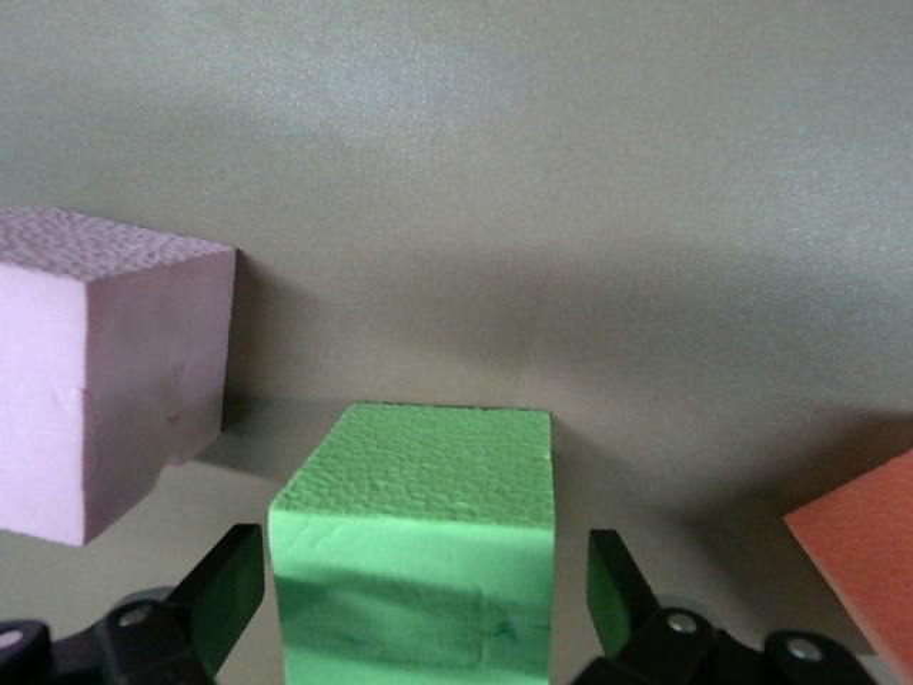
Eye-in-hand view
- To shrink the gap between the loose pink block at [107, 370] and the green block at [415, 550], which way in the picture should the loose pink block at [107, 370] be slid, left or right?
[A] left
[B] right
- [B] right
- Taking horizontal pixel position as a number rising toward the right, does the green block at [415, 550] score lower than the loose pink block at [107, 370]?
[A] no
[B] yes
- [A] no
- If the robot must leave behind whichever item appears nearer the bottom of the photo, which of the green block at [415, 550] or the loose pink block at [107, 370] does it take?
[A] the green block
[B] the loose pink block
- [B] the loose pink block
